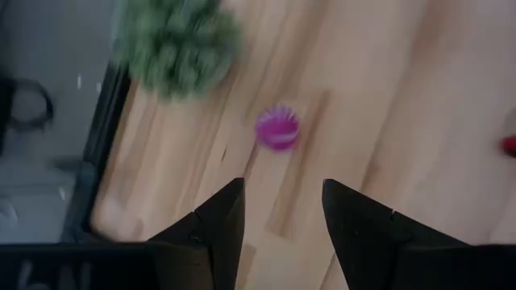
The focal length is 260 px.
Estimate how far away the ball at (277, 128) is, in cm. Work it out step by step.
Real size ≈ 5.2 cm
Opposite edges: (255, 128), (298, 128)
Size in pixels = 298 - 255 = 43 px
Depth = focal length * real size / size in pixels = 260 * 5.2 / 43 = 31.4 cm
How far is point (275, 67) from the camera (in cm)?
34.9
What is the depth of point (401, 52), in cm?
30.4
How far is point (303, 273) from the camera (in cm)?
33.0
